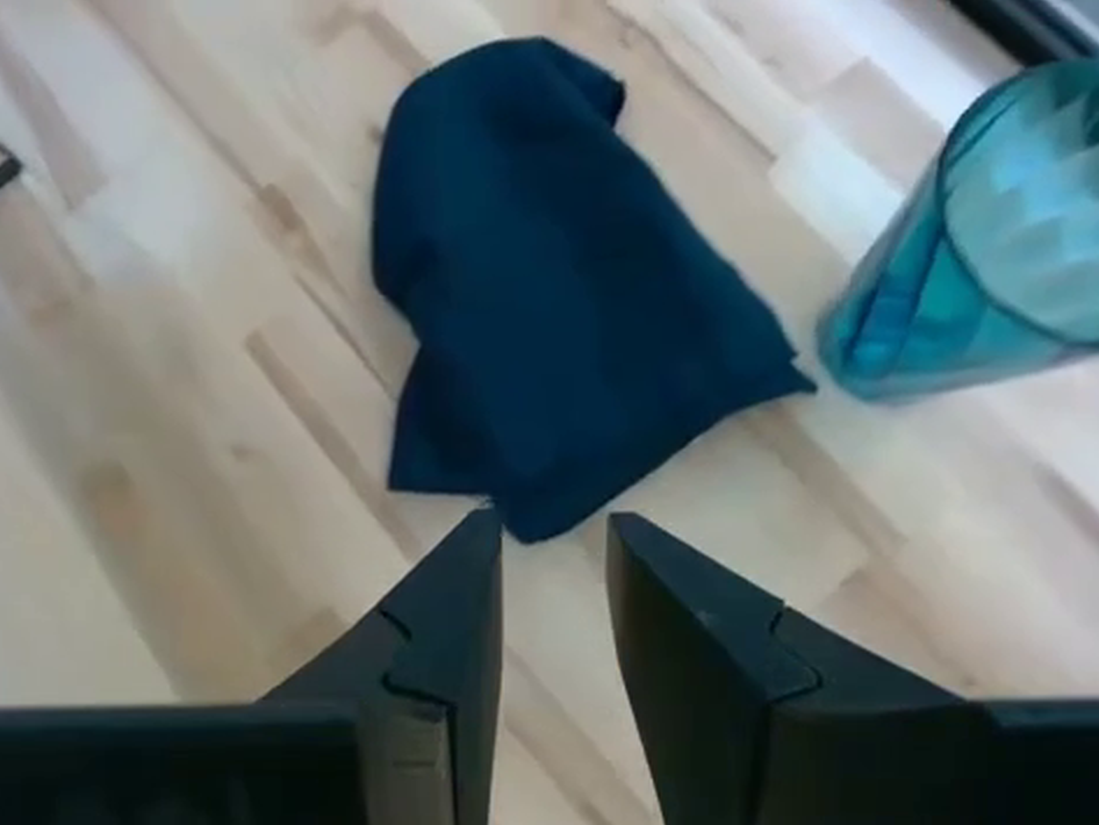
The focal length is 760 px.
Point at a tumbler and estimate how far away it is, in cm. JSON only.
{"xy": [1025, 219], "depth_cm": 26.5}
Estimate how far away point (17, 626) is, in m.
0.235
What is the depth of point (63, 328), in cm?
41.9
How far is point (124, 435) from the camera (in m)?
0.403
